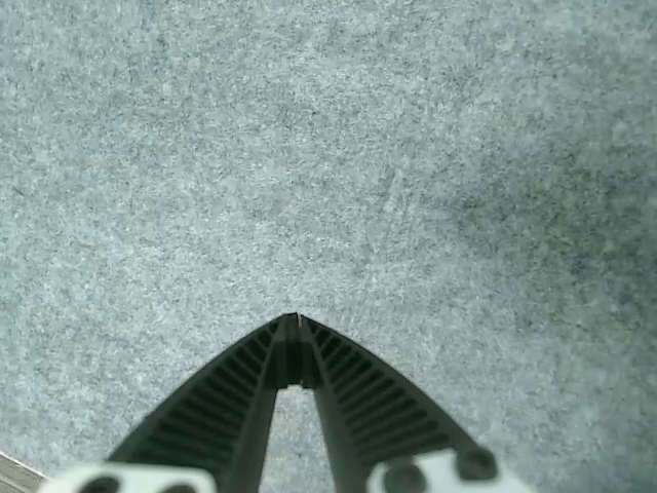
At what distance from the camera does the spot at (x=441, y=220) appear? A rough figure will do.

approximately 24 centimeters

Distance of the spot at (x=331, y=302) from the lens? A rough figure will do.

approximately 25 centimeters

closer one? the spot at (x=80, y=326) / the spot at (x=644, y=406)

the spot at (x=644, y=406)

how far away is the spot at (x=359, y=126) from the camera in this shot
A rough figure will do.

approximately 25 centimeters

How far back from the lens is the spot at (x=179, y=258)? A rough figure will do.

approximately 27 centimeters

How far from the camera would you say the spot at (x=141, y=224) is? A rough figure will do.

approximately 27 centimeters

